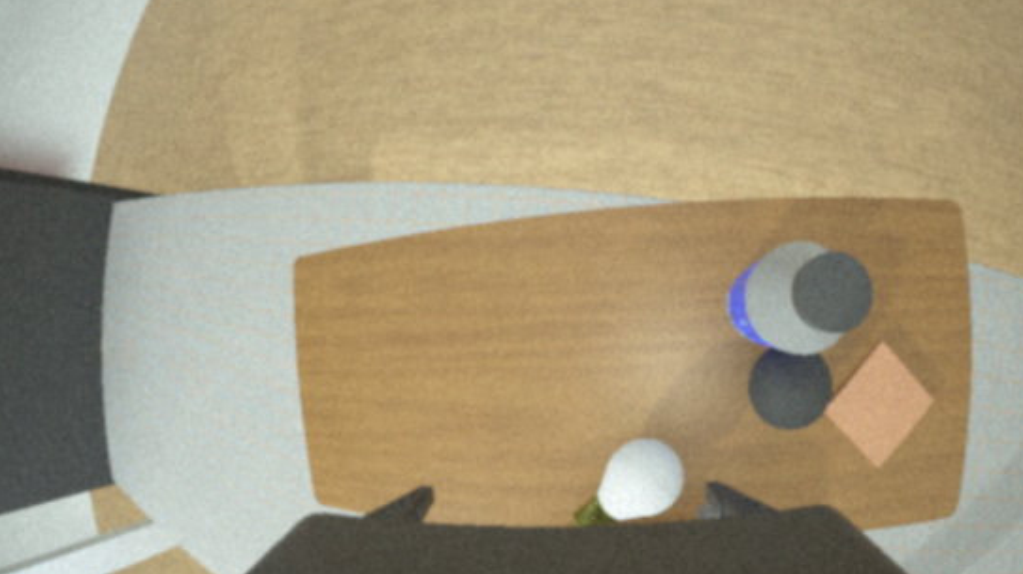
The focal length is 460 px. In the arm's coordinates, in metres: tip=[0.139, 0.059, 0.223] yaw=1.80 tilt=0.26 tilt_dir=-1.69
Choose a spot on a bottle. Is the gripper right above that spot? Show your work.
Bottle: pixel (816, 298)
Where the gripper would land: (631, 399)
Offset right in the image ≈ 0.086 m
Offset up in the image ≈ 0.064 m
Image right, in the arm's axes = (cos(yaw), sin(yaw)) = (cos(1.80), sin(1.80)) = (-0.227, 0.974)
Image up, in the arm's axes = (-sin(yaw), cos(yaw)) = (-0.974, -0.227)
Move = offset right × image right + offset up × image up = 0.086 × (-0.227, 0.974) + 0.064 × (-0.974, -0.227) = (-0.082, 0.069) m
Goal = tip + move = (0.139, 0.059) + (-0.082, 0.069) = (0.057, 0.128) m
Length of the move = √((-0.082)² + 0.069²) = 0.107 m
Lined up (within 0.02 m)? 0.107 ≥ 0.02, so no
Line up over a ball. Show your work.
Ball: pixel (790, 388)
Where the gripper would land: (631, 399)
Offset right in the image ≈ 0.101 m
Offset up in the image ≈ 0.016 m
Image right, in the arm's axes = (cos(yaw), sin(yaw)) = (cos(1.80), sin(1.80)) = (-0.227, 0.974)
Image up, in the arm's axes = (-sin(yaw), cos(yaw)) = (-0.974, -0.227)
Move = offset right × image right + offset up × image up = 0.101 × (-0.227, 0.974) + 0.016 × (-0.974, -0.227) = (-0.039, 0.095) m
Goal = tip + move = (0.139, 0.059) + (-0.039, 0.095) = (0.100, 0.154) m
Length of the move = √((-0.039)² + 0.095²) = 0.103 m
Lined up to begin with (within 0.02 m)? 0.103 ≥ 0.02, so no
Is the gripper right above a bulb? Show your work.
Bulb: pixel (633, 484)
Where the gripper would land: (631, 399)
Offset right in the image ≈ 0.008 m
Offset up in the image ≈ -0.045 m
Image right, in the arm's axes = (cos(yaw), sin(yaw)) = (cos(1.80), sin(1.80)) = (-0.227, 0.974)
Image up, in the arm's axes = (-sin(yaw), cos(yaw)) = (-0.974, -0.227)
Move = offset right × image right + offset up × image up = 0.008 × (-0.227, 0.974) + (-0.045) × (-0.974, -0.227) = (0.042, 0.018) m
Goal = tip + move = (0.139, 0.059) + (0.042, 0.018) = (0.181, 0.077) m
Length of the move = √(0.042² + 0.018²) = 0.046 m
Lined up (within 0.02 m)? 0.046 ≥ 0.02, so no
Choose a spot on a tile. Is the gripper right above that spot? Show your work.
Tile: pixel (878, 403)
Where the gripper would land: (631, 399)
Offset right in the image ≈ 0.182 m
Offset up in the image ≈ -0.003 m
Image right, in the arm's axes = (cos(yaw), sin(yaw)) = (cos(1.80), sin(1.80)) = (-0.227, 0.974)
Image up, in the arm's axes = (-sin(yaw), cos(yaw)) = (-0.974, -0.227)
Move = offset right × image right + offset up × image up = 0.182 × (-0.227, 0.974) + (-0.003) × (-0.974, -0.227) = (-0.038, 0.178) m
Goal = tip + move = (0.139, 0.059) + (-0.038, 0.178) = (0.101, 0.237) m
Length of the move = √((-0.038)² + 0.178²) = 0.182 m
Lined up (within 0.02 m)? 0.182 ≥ 0.02, so no
